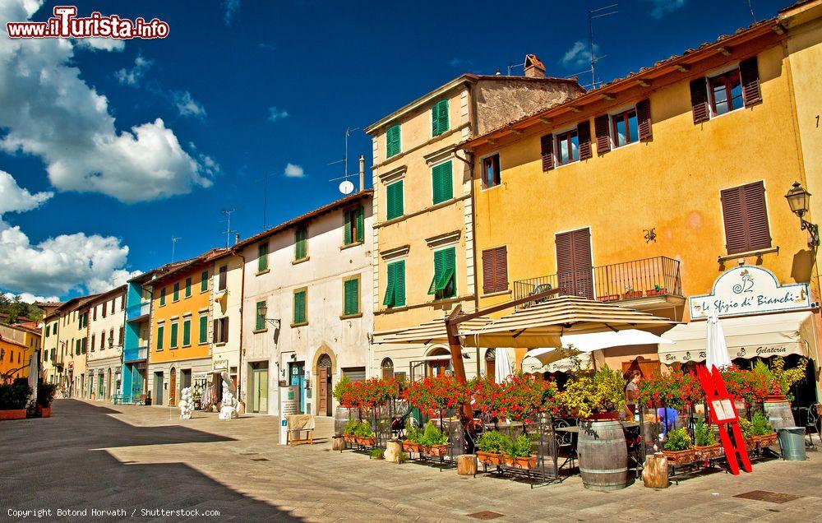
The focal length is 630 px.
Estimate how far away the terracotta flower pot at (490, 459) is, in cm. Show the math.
Edge pixels: (477, 456), (502, 460)
True size ≈ 39.2 cm
Apparent size = √((502 − 477)² + (460 − 456)²) = 25 px
Depth = focal length × true size ÷ apparent size = 630 × 39.2 ÷ 25 = 987.8 cm
